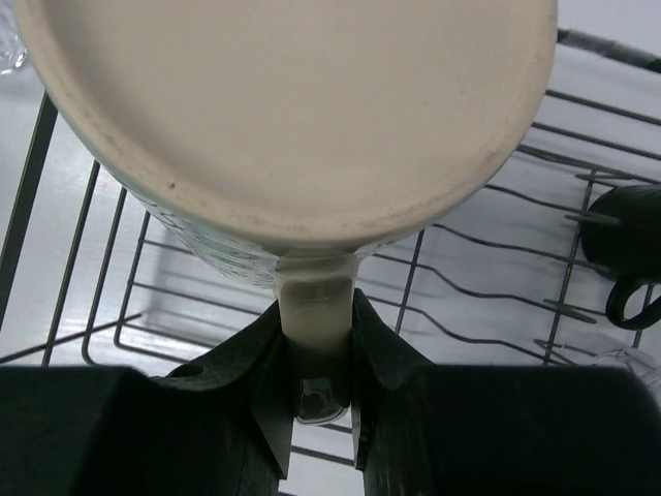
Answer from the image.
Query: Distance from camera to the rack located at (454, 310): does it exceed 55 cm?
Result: no
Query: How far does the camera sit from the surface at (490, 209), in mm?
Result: Its depth is about 309 mm.
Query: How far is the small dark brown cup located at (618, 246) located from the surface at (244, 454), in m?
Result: Looks like 0.274 m.
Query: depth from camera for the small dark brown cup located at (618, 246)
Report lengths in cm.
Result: Somewhere near 25.9 cm.
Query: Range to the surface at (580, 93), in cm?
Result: The depth is 31.1 cm.
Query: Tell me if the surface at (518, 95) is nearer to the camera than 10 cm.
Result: yes
